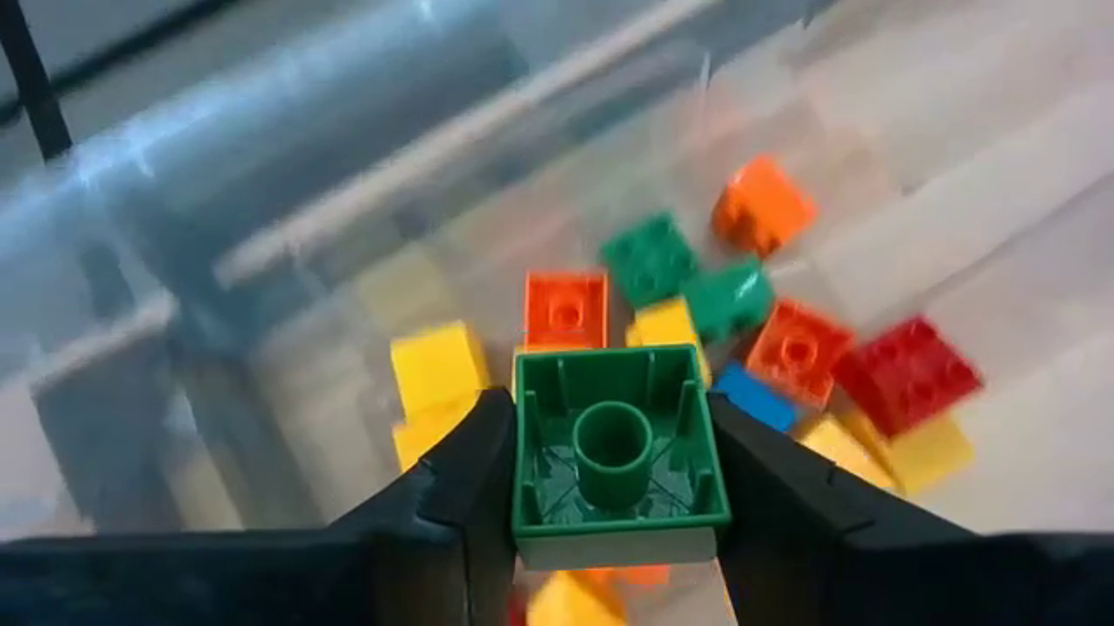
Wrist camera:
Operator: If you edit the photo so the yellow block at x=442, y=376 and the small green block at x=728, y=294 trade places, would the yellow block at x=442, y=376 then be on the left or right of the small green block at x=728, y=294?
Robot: Right.
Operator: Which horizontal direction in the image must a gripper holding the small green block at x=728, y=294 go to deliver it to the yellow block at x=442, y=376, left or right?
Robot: Left.
